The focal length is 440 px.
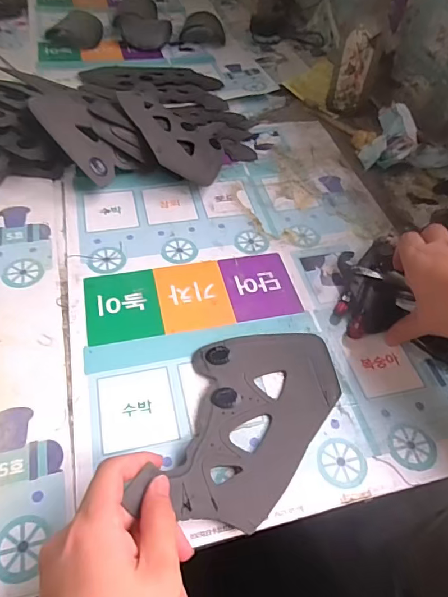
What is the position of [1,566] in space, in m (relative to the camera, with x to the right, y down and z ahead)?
(-0.148, 0.179, 0.290)

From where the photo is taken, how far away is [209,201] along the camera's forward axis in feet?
1.80

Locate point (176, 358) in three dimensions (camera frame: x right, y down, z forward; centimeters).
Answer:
(-4.4, 5.5, 40.2)

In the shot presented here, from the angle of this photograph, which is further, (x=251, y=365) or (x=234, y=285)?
(x=234, y=285)

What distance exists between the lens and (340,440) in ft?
1.19

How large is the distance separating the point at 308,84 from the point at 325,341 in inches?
21.11

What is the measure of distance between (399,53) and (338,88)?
5.40 inches

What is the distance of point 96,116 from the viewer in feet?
1.81

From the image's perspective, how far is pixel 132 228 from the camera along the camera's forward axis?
0.51 meters

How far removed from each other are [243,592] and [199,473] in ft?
1.38

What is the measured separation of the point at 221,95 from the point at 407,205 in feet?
1.16

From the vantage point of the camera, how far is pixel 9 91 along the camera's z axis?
521mm

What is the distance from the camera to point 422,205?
21.98 inches

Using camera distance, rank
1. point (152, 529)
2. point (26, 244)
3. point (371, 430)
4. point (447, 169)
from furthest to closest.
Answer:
point (447, 169), point (26, 244), point (371, 430), point (152, 529)

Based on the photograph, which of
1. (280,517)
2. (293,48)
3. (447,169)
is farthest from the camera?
(293,48)

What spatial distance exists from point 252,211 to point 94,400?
298 millimetres

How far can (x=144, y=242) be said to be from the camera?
49.7 centimetres

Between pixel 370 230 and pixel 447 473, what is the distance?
0.958 ft

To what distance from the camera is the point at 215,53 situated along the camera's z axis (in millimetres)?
834

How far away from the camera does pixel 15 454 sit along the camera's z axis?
1.106 ft

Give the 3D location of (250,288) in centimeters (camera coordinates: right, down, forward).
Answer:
(2.8, -1.0, 46.4)

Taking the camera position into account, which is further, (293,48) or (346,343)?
(293,48)

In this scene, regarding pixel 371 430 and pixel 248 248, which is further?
pixel 248 248
